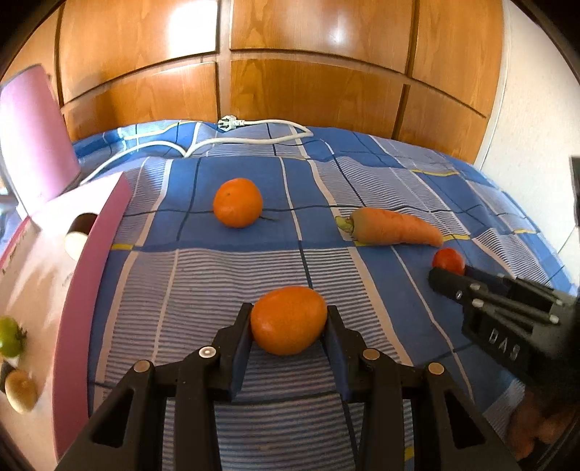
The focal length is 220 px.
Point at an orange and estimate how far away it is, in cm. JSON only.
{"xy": [289, 317], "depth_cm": 9.4}
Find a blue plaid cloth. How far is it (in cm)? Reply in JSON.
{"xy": [180, 274], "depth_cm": 13.6}
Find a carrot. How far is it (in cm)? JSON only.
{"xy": [373, 226], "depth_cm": 16.0}
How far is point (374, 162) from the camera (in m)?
0.297
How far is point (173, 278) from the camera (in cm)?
13.3
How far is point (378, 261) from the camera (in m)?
0.161
